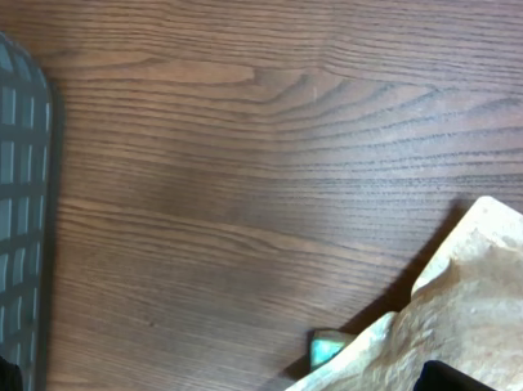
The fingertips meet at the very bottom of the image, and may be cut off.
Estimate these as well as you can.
- How far is the beige pouch in front of your fingers, counting only the gripper's forward direction?
- approximately 12 centimeters
- Is the target, the beige pouch, left or right of where the fingers are?
- right
